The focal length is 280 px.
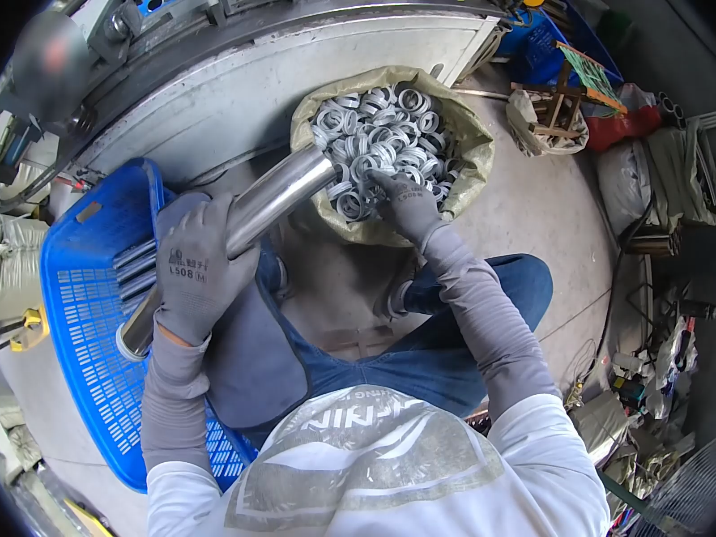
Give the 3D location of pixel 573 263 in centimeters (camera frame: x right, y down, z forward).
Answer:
(94.8, -3.4, 94.1)

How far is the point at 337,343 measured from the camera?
824 millimetres

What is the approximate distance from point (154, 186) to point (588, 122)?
64.04 inches

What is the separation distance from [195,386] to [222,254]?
16.4 centimetres

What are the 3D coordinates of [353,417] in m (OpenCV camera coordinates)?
(-0.007, 0.185, 0.308)

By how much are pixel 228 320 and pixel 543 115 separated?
120.0cm

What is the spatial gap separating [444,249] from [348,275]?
0.480m

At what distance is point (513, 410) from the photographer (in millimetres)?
247

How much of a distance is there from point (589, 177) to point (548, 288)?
3.390 feet

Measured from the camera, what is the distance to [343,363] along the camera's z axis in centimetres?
46.6

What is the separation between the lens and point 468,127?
556 mm

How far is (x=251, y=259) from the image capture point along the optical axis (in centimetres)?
29.2

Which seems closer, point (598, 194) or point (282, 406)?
point (282, 406)

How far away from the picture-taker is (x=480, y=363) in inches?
13.67

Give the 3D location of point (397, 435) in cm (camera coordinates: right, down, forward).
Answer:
(4.1, 17.9, 25.4)

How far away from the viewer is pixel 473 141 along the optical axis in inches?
22.28

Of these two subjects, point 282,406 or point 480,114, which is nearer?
point 282,406

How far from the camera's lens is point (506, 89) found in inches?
35.99

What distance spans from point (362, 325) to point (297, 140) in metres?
0.571

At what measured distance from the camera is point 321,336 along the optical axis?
83.6 centimetres
